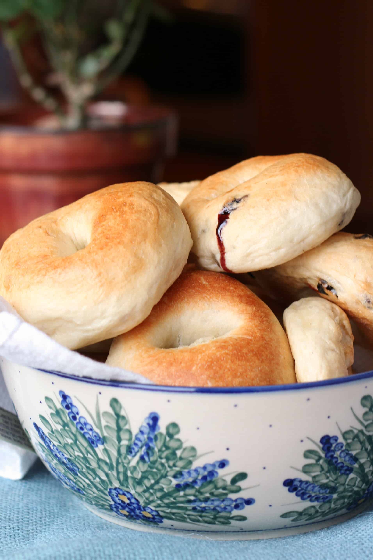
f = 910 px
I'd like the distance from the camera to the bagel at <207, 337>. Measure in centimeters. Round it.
51

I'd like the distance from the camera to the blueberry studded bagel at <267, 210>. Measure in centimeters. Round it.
50

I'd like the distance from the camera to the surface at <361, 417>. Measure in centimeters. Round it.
46

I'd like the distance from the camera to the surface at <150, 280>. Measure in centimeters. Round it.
48

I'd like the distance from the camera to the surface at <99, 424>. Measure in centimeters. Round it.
46

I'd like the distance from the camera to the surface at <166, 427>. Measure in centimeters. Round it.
45

